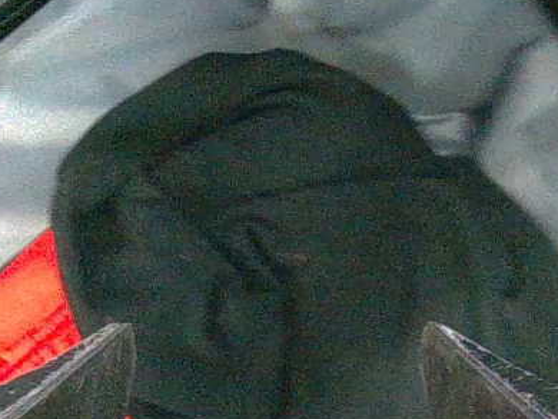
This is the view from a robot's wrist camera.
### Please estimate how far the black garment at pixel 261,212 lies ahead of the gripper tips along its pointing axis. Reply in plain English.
The axial distance from the jaws to the black garment at pixel 261,212 is 7.7cm.

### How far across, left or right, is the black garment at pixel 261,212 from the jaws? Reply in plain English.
The off-center distance of the black garment at pixel 261,212 from the gripper centerline is 0.6cm to the left.

